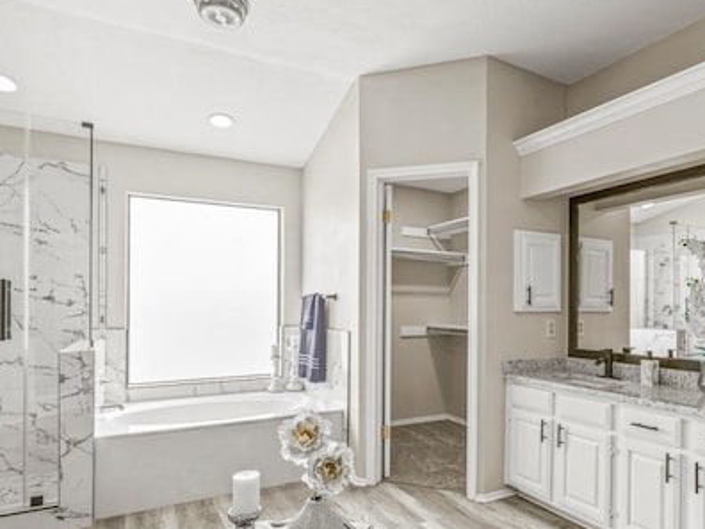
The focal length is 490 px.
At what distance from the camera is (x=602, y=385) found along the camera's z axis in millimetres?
2583

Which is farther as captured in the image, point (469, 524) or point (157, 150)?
point (157, 150)

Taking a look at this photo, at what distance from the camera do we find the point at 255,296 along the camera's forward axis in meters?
4.65

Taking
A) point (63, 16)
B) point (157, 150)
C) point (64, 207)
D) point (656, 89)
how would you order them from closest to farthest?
point (656, 89)
point (63, 16)
point (64, 207)
point (157, 150)

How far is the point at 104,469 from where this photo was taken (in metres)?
3.04

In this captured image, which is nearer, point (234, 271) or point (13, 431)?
point (13, 431)

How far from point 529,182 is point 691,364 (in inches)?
57.6

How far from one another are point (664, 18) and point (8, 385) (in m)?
4.53

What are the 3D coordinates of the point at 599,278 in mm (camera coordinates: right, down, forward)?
(1658, 98, 3092)

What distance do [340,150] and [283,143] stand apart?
0.74 metres

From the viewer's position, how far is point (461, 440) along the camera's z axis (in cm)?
427

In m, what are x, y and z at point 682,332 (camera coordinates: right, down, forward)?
(1.88, 0.38, 2.54)

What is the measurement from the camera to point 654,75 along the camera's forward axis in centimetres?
285

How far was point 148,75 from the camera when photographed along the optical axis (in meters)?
3.52

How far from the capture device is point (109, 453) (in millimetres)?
3061

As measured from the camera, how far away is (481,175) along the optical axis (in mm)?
3122

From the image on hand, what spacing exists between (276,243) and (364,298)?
5.40 ft

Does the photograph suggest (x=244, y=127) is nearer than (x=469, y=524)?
No

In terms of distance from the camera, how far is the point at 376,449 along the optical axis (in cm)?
330

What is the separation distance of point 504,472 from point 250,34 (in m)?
3.16

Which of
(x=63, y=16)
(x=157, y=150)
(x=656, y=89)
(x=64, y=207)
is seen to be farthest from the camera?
(x=157, y=150)

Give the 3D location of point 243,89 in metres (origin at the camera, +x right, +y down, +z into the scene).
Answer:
(-0.74, -1.22, 3.68)

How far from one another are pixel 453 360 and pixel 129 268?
3175 millimetres
